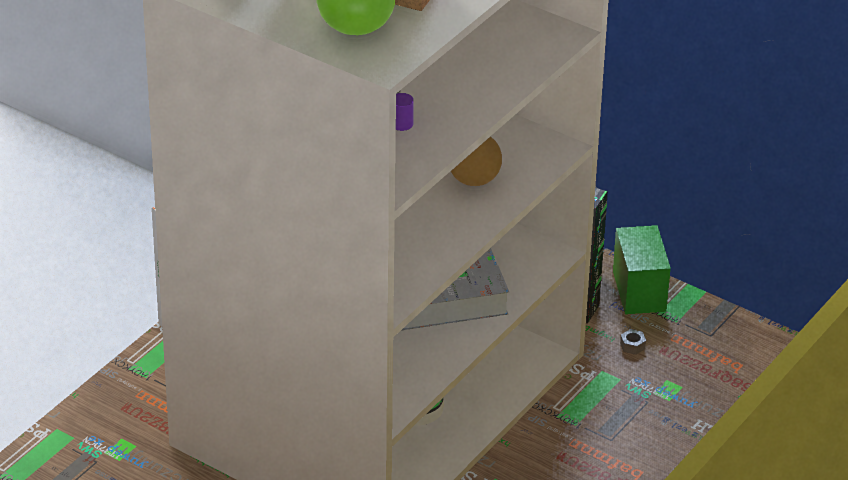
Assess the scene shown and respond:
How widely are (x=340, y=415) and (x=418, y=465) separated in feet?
0.655

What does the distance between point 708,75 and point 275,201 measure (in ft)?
3.301

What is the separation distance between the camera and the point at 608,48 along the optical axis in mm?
3519

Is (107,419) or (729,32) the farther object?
(729,32)

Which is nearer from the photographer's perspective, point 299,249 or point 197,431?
point 299,249

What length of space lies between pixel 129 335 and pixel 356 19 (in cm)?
183.9

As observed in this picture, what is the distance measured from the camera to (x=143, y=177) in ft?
14.844

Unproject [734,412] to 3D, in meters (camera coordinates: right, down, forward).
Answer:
(0.292, 0.162, 2.515)

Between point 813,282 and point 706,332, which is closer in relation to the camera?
point 706,332

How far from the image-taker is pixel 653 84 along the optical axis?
3.505 m

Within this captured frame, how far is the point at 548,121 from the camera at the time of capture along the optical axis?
2863mm

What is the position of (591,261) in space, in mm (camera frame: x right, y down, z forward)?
(189, 24, 3023)

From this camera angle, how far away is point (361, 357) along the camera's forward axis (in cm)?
263.9

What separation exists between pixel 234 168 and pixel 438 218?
0.815 feet

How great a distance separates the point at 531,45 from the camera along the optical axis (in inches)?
107.54

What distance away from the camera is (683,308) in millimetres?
3106

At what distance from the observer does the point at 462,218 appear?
2.743 m
